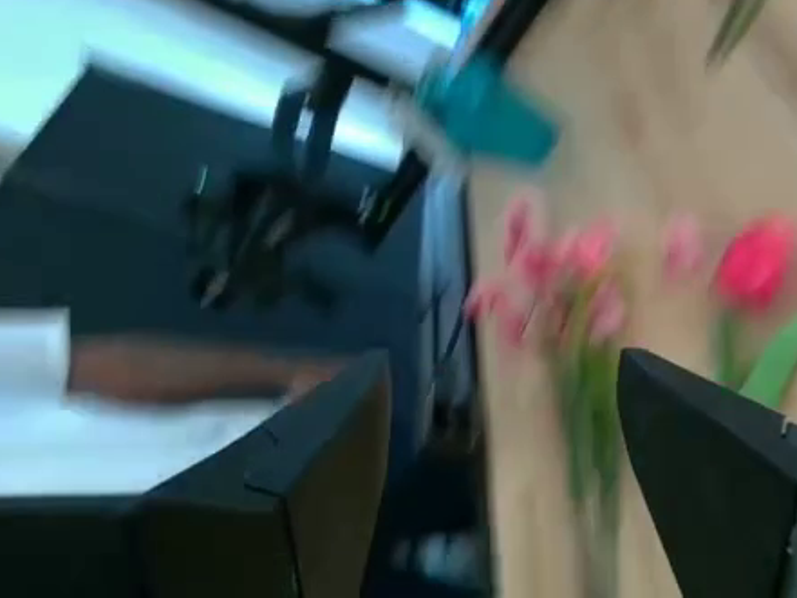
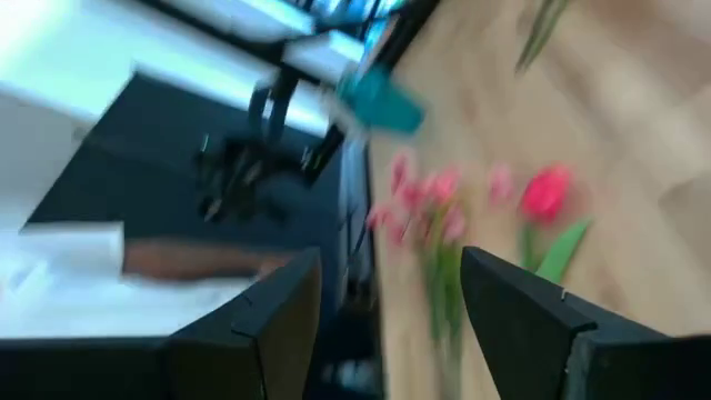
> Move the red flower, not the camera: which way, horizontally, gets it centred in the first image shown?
left
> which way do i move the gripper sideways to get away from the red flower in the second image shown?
left
